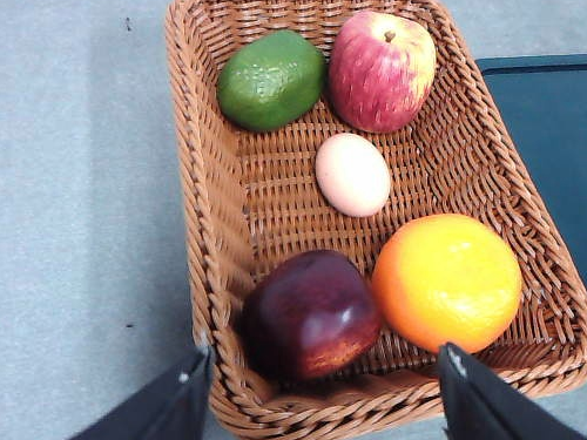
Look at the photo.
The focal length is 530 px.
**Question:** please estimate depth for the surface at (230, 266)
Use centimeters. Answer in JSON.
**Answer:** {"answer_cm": 27.9}

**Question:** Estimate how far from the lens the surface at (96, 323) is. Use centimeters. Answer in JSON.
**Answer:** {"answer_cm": 30.6}

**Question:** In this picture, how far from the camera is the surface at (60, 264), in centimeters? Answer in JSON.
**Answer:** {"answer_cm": 32.4}

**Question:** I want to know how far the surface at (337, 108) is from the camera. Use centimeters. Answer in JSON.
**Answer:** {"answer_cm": 36.9}

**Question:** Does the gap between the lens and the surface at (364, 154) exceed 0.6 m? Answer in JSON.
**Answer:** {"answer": false}

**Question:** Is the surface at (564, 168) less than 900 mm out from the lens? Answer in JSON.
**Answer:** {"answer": true}

